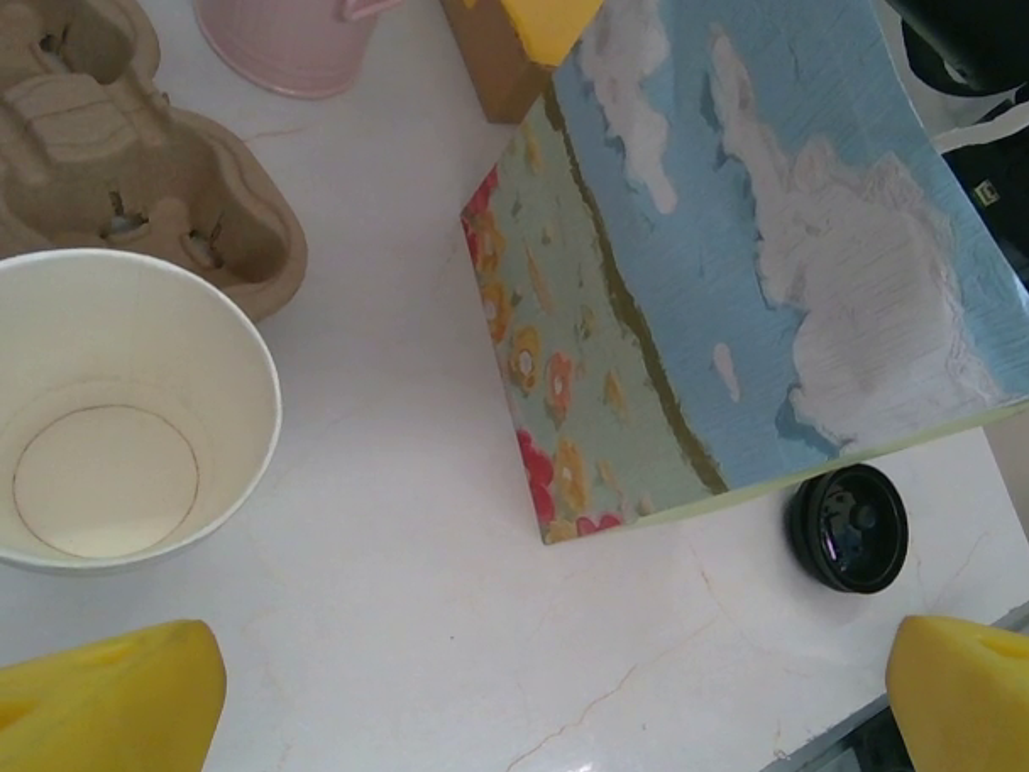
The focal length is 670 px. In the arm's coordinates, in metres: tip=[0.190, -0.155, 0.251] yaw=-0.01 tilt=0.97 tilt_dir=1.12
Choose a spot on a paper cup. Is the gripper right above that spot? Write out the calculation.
Paper cup: at (141, 398)
Where the gripper would land: (260, 673)
Gap right in the image ≈ -0.065 m
Gap up in the image ≈ 0.099 m
Image right, in the arm's axes = (cos(yaw), sin(yaw)) = (cos(-0.01), sin(-0.01)) = (1.000, -0.010)
Image up, in the arm's axes = (-sin(yaw), cos(yaw)) = (0.010, 1.000)
Move = gap right × image right + gap up × image up = -0.065 × (1.000, -0.010) + 0.099 × (0.010, 1.000) = (-0.064, 0.100) m
Target = tip + move = (0.190, -0.155) + (-0.064, 0.100) = (0.126, -0.055) m
Length of the move = √((-0.064)² + 0.100²) = 0.119 m
Lined up (within 0.02 m)? 0.119 ≥ 0.02, so no
